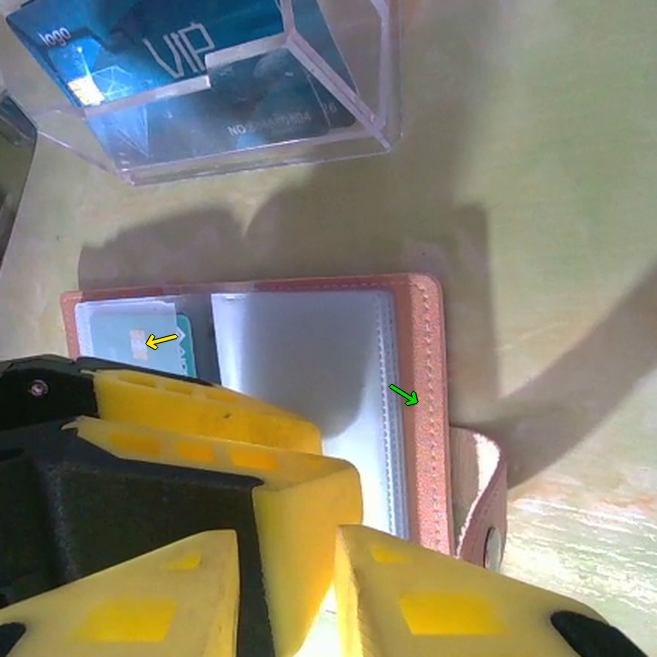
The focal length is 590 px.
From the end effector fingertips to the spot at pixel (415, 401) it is 7.0 cm.
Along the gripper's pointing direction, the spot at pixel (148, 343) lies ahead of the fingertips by 11.3 cm.
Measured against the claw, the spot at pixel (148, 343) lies left.
